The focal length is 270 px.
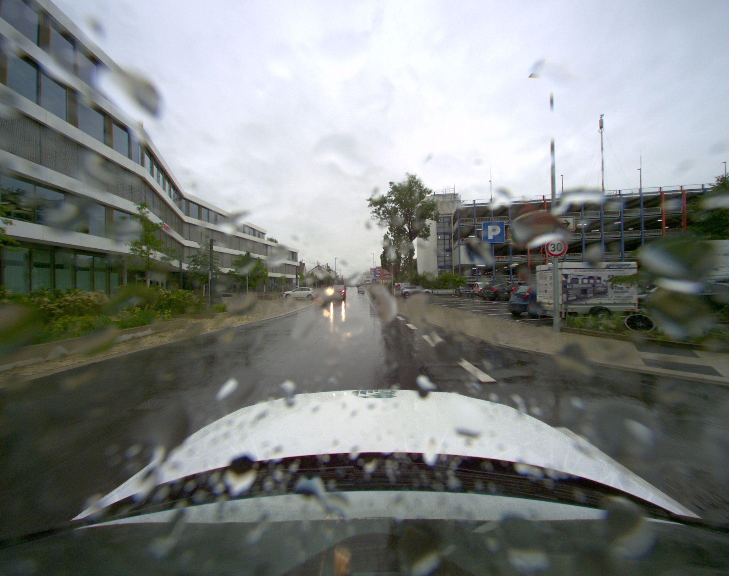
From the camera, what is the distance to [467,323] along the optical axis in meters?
10.9

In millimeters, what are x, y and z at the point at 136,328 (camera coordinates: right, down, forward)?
(-7035, 1247, 8233)

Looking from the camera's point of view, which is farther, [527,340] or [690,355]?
[527,340]

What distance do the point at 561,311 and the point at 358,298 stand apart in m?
57.5

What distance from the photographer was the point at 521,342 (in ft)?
23.9

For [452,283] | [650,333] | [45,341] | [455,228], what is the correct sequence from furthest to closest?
[455,228], [452,283], [650,333], [45,341]

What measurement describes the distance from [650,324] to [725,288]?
5489mm

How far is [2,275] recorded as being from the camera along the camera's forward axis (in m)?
18.9

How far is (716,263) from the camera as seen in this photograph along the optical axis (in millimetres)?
9824

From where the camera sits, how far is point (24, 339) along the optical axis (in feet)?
21.6

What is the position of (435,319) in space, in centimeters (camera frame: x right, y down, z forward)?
(304, 154, 1264)

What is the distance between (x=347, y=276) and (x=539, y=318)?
5388cm

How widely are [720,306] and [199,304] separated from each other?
22.1m

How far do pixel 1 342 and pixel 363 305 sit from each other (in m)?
48.2

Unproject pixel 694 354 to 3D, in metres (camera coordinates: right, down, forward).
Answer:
(6.65, 1.38, 5.58)

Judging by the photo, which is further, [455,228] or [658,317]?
[455,228]

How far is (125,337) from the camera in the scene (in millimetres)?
7848

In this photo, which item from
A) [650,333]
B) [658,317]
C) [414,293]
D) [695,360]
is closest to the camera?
[695,360]

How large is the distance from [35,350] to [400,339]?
806 cm

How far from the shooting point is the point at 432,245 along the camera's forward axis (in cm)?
5158

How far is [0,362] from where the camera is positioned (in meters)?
5.05

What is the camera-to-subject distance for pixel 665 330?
6.98 metres
